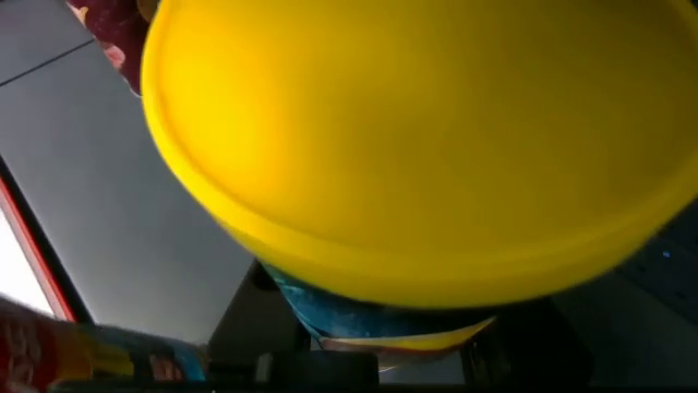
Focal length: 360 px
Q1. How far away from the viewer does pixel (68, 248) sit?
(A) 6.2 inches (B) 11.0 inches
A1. B

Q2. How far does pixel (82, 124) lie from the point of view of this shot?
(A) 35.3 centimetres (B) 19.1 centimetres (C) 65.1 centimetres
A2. A

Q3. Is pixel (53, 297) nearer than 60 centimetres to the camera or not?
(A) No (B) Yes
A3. B

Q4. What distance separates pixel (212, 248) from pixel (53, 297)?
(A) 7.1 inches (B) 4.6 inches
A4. B

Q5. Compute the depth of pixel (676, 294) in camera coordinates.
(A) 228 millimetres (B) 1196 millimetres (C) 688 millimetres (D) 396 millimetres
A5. A

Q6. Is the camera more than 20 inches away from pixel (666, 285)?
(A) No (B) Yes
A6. A

